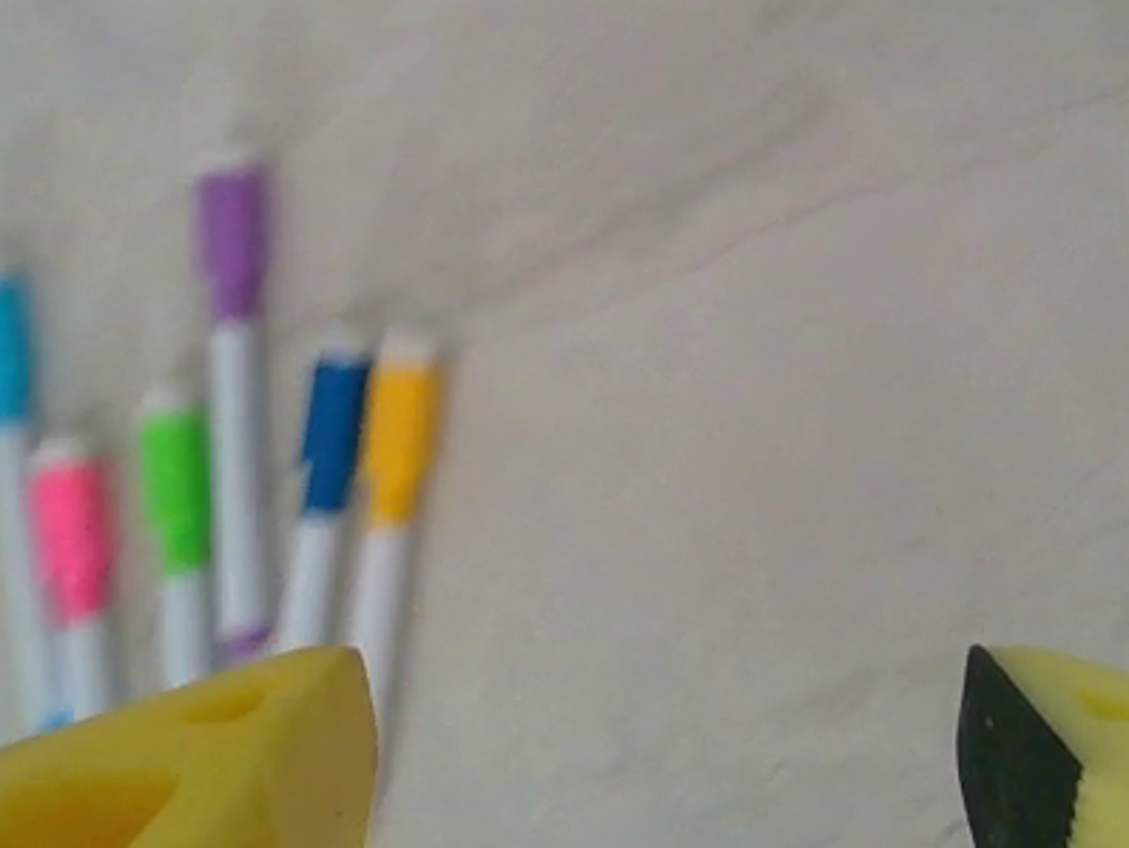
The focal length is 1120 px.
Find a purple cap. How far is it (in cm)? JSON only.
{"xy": [228, 237], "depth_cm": 25.0}
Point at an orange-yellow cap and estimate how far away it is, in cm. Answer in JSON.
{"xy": [402, 431], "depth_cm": 23.8}
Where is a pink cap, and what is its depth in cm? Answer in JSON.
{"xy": [72, 527], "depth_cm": 25.2}
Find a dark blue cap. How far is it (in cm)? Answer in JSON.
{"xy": [334, 425], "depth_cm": 24.0}
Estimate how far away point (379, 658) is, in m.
0.240
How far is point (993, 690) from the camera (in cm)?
8.4
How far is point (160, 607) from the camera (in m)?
0.257
